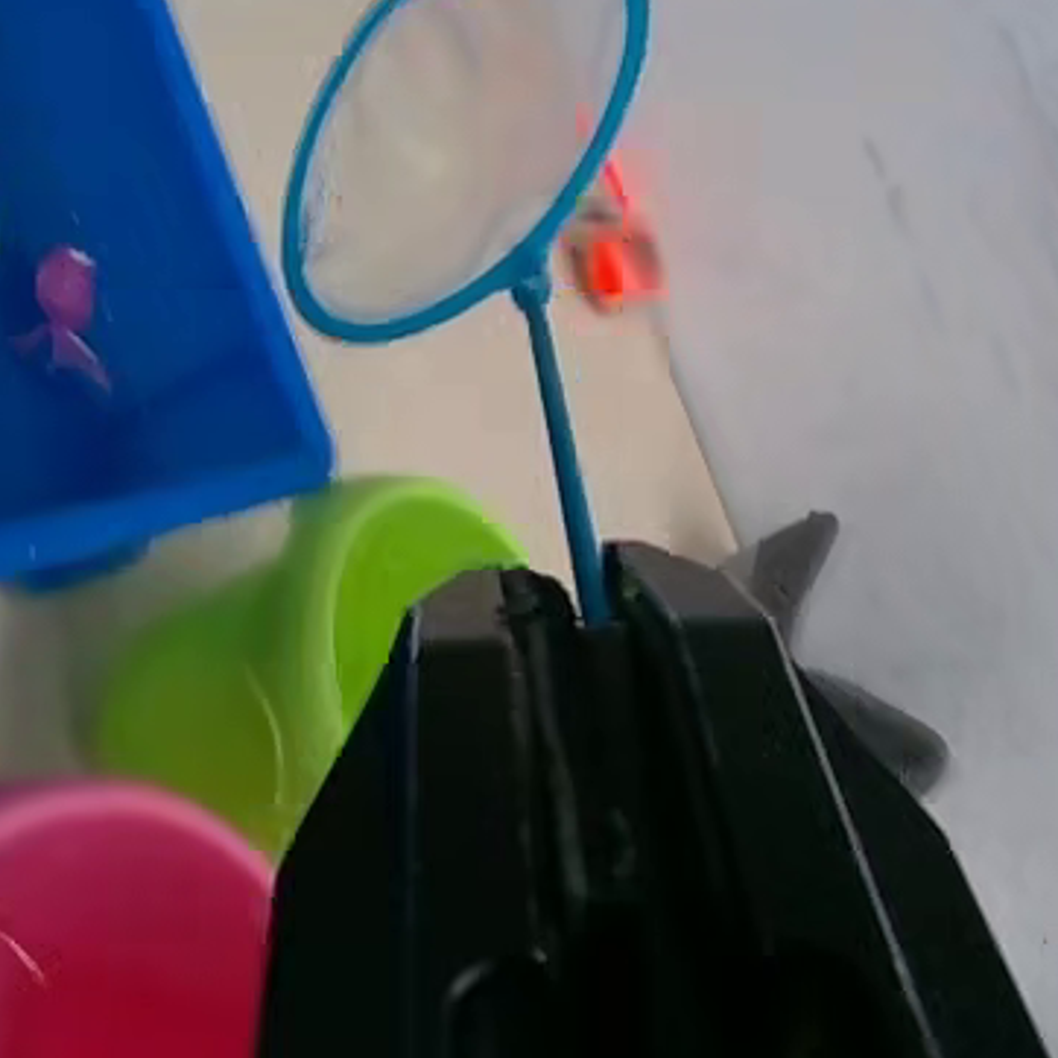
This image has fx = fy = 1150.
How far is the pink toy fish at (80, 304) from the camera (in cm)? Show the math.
Actual size ≈ 2.8 cm
Opposite edges: (61, 366), (94, 263)
Size in the image = √((94 − 61)² + (366 − 263)²) = 108 px
Distance from the camera = focal length × actual size ÷ size in the image = 1150 × 2.8 ÷ 108 = 29.8 cm
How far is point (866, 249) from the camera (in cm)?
65.1
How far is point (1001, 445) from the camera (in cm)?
64.0
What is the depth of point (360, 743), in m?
0.07
